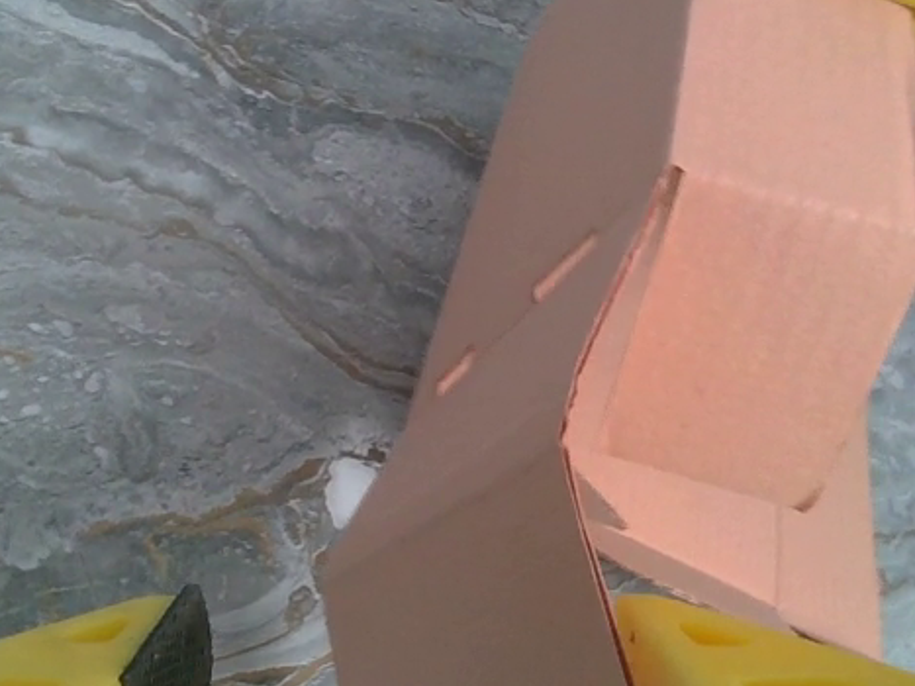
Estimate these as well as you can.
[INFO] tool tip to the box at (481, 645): 1 centimeter
